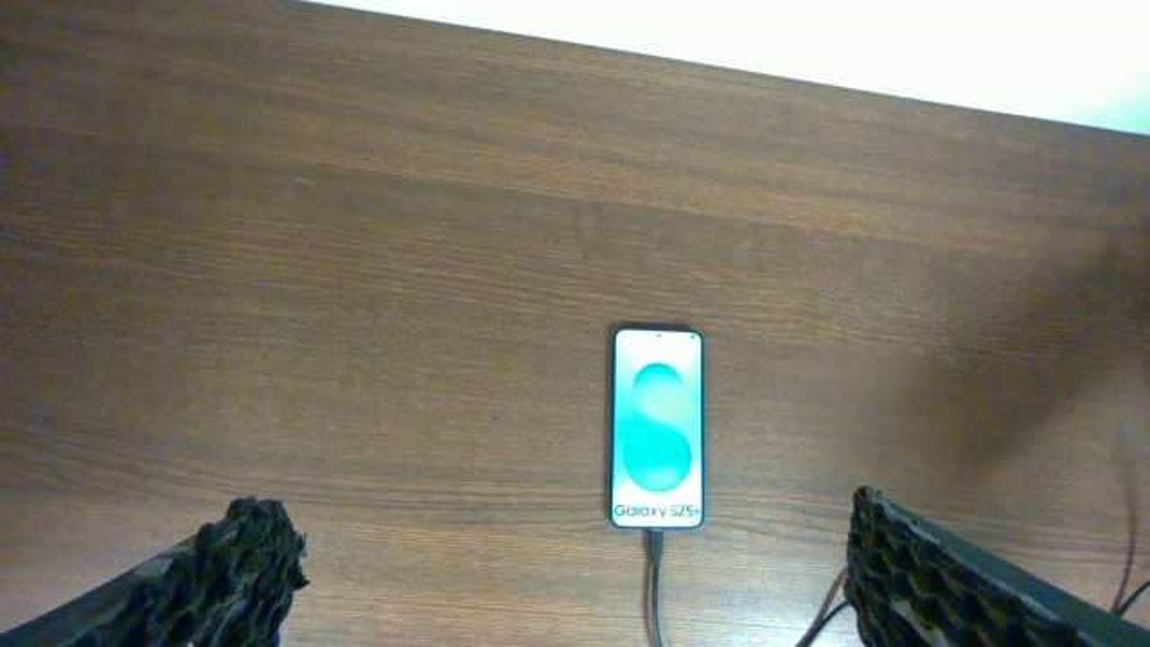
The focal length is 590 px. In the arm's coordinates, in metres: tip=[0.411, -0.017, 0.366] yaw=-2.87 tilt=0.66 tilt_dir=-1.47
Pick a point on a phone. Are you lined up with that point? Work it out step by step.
Phone: at (656, 353)
Spot straight below the gripper: (512, 457)
Gap right in the picture ≈ 0.116 m
Gap up in the picture ≈ 0.085 m
Picture right, in the arm's axes = (cos(yaw), sin(yaw)) = (cos(-2.87), sin(-2.87)) = (-0.963, -0.268)
Picture up, in the arm's axes = (-sin(yaw), cos(yaw)) = (0.268, -0.963)
Move = gap right × picture right + gap up × picture up = 0.116 × (-0.963, -0.268) + 0.085 × (0.268, -0.963) = (-0.089, -0.113) m
Goal = tip + move = (0.411, -0.017) + (-0.089, -0.113) = (0.322, -0.130) m
Distance to move = √((-0.089)² + (-0.113)²) = 0.144 m
Lined up (within 0.02 m)? 0.144 ≥ 0.02, so no
